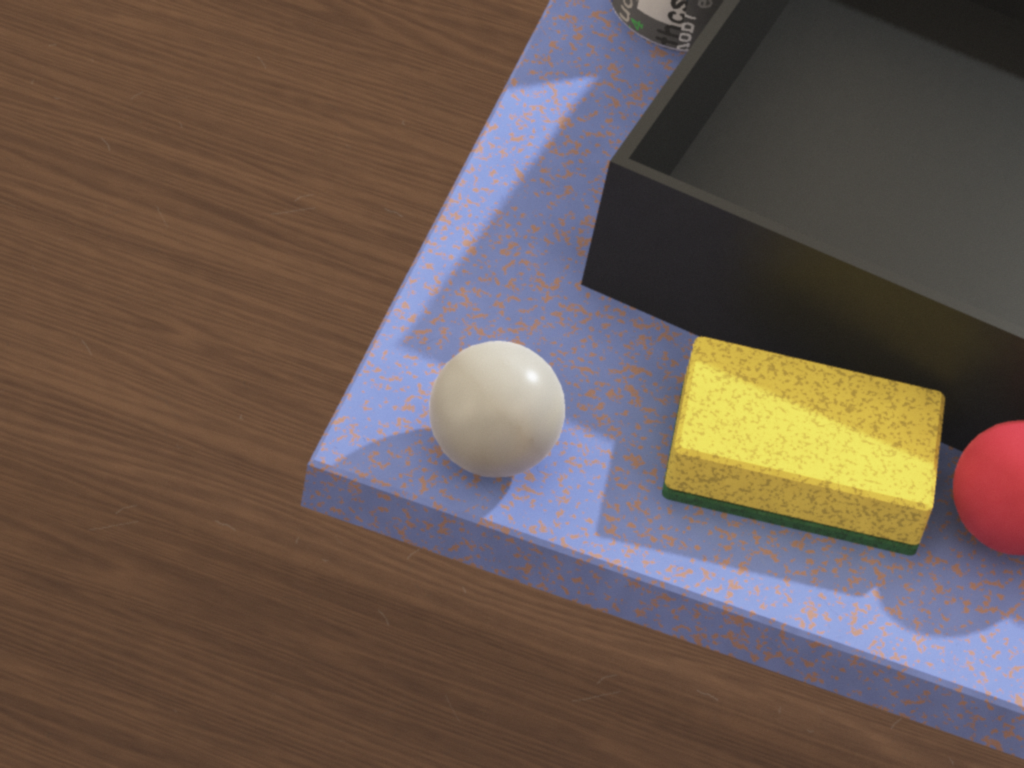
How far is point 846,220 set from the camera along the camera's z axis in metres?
1.572

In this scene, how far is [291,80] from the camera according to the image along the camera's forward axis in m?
2.778

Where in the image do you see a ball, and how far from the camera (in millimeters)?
[496,409], 1390 millimeters

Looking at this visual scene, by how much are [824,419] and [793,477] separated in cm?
3.7

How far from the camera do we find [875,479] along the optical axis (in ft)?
4.655

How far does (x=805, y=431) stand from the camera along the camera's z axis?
56.38 inches

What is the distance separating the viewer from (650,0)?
5.324 feet

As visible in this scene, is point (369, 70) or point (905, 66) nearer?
point (905, 66)

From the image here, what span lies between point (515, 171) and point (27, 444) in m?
0.972

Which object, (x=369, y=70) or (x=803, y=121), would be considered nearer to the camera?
(x=803, y=121)

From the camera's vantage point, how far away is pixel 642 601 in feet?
4.636

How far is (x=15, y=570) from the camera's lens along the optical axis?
2.376 meters

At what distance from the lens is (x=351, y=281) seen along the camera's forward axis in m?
2.627

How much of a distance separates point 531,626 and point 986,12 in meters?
0.832

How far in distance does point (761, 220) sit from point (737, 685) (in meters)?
0.993

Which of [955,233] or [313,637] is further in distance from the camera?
[313,637]

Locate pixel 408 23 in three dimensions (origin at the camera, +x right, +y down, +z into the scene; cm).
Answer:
(-8.7, -30.2, 285.1)

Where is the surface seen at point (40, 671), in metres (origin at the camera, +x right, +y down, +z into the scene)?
(-0.321, 0.196, 2.318)
